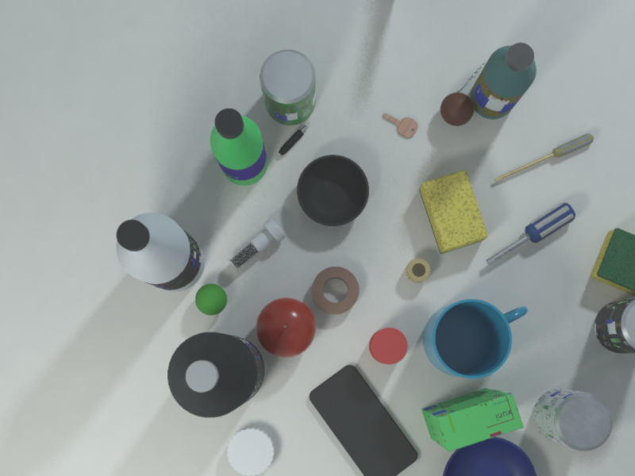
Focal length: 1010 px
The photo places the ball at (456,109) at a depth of 1.27 m.
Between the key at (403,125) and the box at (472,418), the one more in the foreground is the box.
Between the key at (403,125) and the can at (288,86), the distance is 0.19 m.
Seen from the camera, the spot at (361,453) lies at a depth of 1.25 m.
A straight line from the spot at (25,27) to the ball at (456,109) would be 0.57 m long.
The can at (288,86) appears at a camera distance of 1.19 m.
